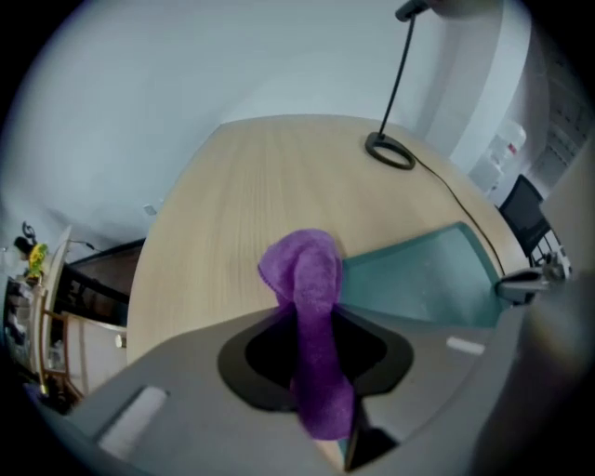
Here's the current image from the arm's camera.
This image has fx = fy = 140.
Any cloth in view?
Yes.
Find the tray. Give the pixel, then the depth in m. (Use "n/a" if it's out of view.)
(423, 280), 0.137 m
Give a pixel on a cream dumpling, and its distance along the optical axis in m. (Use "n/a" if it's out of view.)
n/a
